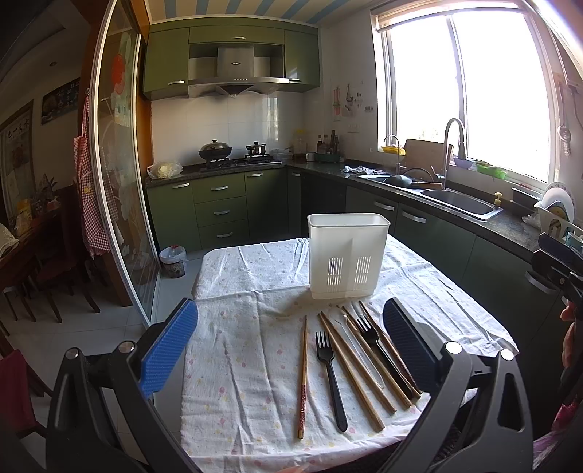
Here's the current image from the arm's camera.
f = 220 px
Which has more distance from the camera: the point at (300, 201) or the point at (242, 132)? the point at (242, 132)
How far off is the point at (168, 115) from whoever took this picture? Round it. 6 ft
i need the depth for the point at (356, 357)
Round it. 1 ft
